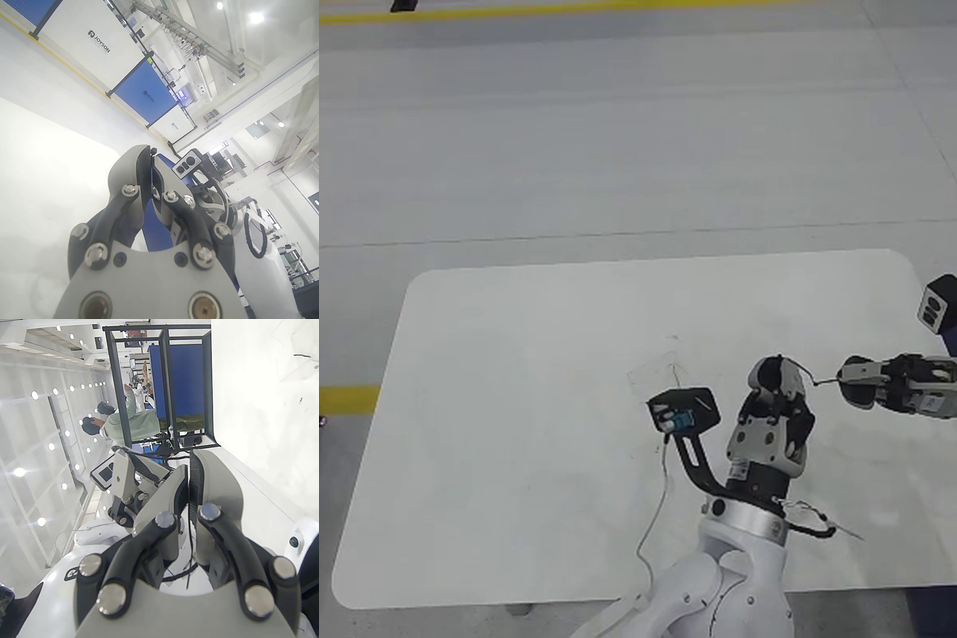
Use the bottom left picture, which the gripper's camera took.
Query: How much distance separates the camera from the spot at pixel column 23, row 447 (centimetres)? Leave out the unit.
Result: 468.6
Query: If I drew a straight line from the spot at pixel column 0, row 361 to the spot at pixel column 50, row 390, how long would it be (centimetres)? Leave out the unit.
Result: 150.3
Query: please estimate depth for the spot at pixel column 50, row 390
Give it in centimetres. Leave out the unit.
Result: 570.2
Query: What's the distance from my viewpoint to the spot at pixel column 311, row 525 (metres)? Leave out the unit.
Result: 0.780
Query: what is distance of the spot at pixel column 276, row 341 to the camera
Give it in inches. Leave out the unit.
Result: 14.1
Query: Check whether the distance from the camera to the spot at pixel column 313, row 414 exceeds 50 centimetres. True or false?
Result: False.
